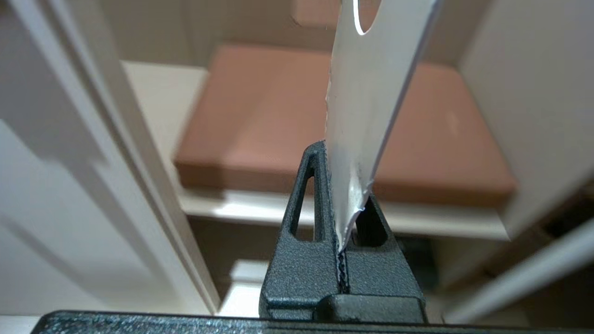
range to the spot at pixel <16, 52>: 23.1 centimeters
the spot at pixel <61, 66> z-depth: 24.1 centimeters
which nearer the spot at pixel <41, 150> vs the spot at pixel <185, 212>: The spot at pixel <41, 150>
